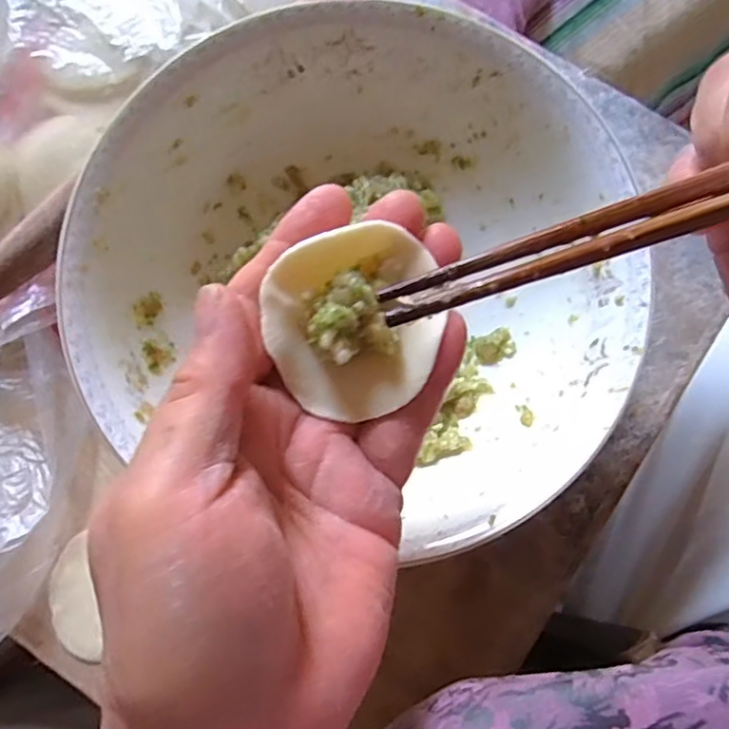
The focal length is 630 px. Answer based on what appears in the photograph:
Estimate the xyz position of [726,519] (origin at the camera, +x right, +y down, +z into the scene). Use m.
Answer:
(0.228, 0.098, 0.389)

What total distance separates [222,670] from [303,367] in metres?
0.083

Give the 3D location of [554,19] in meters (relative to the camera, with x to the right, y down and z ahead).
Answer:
(0.124, -0.225, 0.416)

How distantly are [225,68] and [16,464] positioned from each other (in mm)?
196

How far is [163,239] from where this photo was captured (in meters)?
0.279

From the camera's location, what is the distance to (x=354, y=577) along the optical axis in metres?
0.165

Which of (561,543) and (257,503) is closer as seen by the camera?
(257,503)

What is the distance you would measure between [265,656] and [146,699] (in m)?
0.025

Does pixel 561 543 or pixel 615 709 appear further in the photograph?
pixel 561 543

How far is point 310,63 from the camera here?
27.9 centimetres

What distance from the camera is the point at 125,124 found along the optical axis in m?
0.254

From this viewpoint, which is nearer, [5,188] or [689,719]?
[689,719]

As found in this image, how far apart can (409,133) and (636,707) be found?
0.811 feet

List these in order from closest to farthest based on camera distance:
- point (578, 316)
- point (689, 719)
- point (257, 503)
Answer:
1. point (257, 503)
2. point (689, 719)
3. point (578, 316)

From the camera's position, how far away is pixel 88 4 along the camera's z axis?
311mm

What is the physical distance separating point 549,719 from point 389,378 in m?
0.105

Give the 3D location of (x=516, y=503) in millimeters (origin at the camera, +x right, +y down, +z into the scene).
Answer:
(54, 49, 218)

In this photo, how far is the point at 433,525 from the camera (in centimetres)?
22.2

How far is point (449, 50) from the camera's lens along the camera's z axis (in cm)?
27.0

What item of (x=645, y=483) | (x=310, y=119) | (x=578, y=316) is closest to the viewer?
(x=578, y=316)

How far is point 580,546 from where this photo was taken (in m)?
0.281

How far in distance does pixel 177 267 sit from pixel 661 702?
0.801ft

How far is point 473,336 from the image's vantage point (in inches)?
11.51
